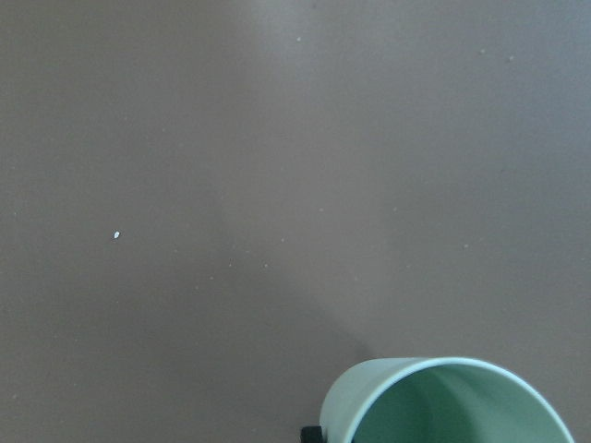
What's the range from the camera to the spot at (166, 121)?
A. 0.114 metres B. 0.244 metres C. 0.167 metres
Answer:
B
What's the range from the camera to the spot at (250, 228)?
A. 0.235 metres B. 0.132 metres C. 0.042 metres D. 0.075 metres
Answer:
A
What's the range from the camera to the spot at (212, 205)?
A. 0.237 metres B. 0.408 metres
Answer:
A
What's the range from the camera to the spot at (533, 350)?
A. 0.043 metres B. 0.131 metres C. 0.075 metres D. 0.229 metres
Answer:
D
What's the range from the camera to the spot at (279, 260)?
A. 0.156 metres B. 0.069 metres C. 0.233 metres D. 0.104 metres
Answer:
C
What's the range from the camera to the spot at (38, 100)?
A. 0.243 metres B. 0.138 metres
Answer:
A
